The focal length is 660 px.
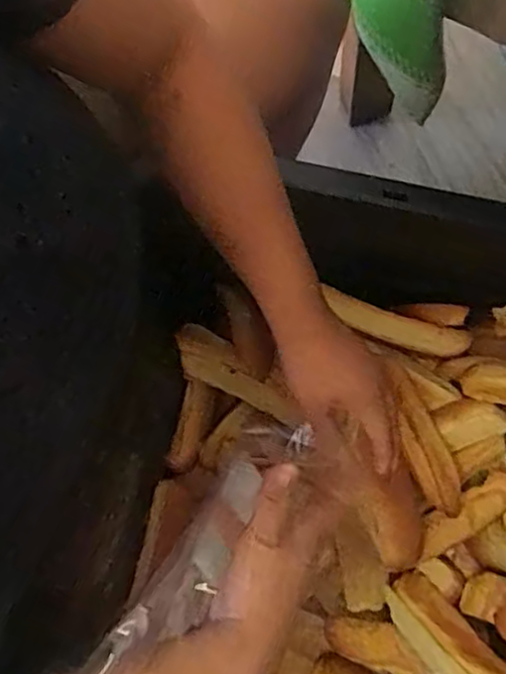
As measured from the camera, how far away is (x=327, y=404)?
1.458 ft

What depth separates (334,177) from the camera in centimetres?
47.0

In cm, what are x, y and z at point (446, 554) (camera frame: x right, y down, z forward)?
(17.3, 19.3, 59.9)

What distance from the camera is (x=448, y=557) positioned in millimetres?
598

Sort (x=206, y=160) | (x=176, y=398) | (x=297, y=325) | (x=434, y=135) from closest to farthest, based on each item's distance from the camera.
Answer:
(x=206, y=160)
(x=297, y=325)
(x=176, y=398)
(x=434, y=135)

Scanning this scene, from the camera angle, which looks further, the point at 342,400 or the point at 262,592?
the point at 342,400

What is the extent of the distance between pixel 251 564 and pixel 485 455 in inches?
11.17

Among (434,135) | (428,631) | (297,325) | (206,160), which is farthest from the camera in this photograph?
(434,135)

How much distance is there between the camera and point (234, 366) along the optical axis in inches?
23.99

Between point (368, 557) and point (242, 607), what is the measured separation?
0.267 meters

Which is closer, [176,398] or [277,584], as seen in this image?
[277,584]

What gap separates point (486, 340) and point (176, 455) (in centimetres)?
30.7

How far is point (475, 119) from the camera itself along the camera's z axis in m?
0.838

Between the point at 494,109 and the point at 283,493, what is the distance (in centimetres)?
65.0

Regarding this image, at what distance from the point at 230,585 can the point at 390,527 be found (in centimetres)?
24.1

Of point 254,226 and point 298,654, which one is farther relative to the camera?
point 298,654

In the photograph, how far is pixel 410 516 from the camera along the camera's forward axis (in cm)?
60.4

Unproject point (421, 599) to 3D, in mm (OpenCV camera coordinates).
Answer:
(146, 225, 586)

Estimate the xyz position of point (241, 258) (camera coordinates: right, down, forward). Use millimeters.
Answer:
(-7, -50, 413)

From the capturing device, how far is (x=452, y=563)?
59.4 centimetres

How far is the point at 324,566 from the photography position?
0.680 meters

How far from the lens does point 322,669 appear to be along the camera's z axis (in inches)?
24.64

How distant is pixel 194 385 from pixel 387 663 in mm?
296
